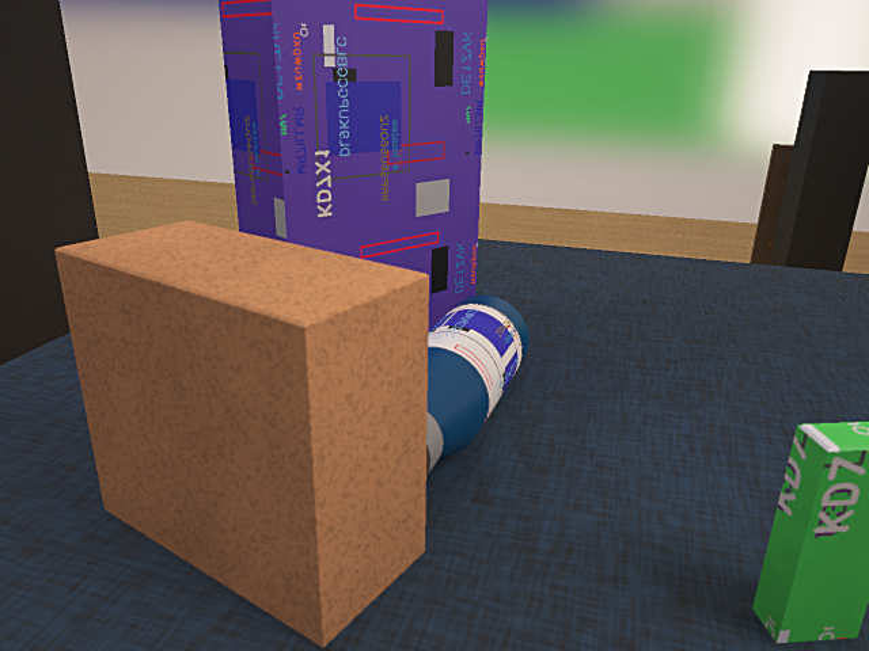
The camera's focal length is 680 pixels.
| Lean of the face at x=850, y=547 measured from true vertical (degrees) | 0° |
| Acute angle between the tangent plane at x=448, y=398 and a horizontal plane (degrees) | 49° |
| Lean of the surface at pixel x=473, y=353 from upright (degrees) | 57° |
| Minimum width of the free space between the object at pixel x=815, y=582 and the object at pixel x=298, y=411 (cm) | 10.4 cm |
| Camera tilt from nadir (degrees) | 68° |
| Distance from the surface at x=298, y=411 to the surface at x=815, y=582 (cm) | 15.1 cm |
